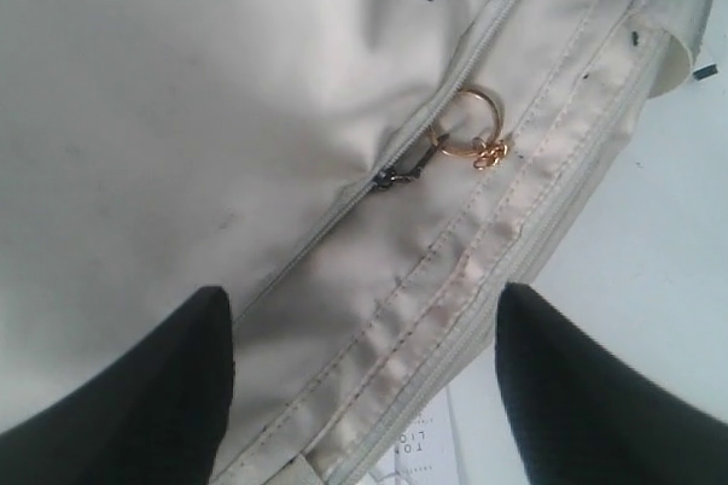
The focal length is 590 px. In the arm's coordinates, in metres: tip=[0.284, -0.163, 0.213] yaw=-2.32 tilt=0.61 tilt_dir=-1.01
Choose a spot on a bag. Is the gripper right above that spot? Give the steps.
Bag: pixel (205, 85)
Spot straight below the gripper: (318, 320)
Offset right in the picture ≈ -0.040 m
Offset up in the picture ≈ 0.077 m
Picture right, in the arm's axes = (cos(yaw), sin(yaw)) = (cos(-2.32), sin(-2.32)) = (-0.681, -0.732)
Picture up, in the arm's axes = (-sin(yaw), cos(yaw)) = (0.732, -0.681)
Move = offset right * picture right + offset up * picture up = -0.040 * (-0.681, -0.732) + 0.077 * (0.732, -0.681) = (0.084, -0.023) m
New position = tip + move = (0.284, -0.163) + (0.084, -0.023) = (0.368, -0.186) m
Length of the move = sqrt(0.084^2 + (-0.023)^2) = 0.087 m
Lined up (within 0.02 m)? 0.087 >= 0.02, so no
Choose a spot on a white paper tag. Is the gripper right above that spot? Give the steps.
White paper tag: pixel (423, 459)
Spot straight below the gripper: (318, 320)
Offset right in the picture ≈ 0.068 m
Offset up in the picture ≈ -0.070 m
Picture right, in the arm's axes = (cos(yaw), sin(yaw)) = (cos(-2.32), sin(-2.32)) = (-0.681, -0.732)
Picture up, in the arm's axes = (-sin(yaw), cos(yaw)) = (0.732, -0.681)
Move = offset right * picture right + offset up * picture up = 0.068 * (-0.681, -0.732) + (-0.070) * (0.732, -0.681) = (-0.098, -0.002) m
New position = tip + move = (0.284, -0.163) + (-0.098, -0.002) = (0.186, -0.165) m
Length of the move = sqrt((-0.098)^2 + (-0.002)^2) = 0.098 m
Lined up (within 0.02 m)? 0.098 >= 0.02, so no
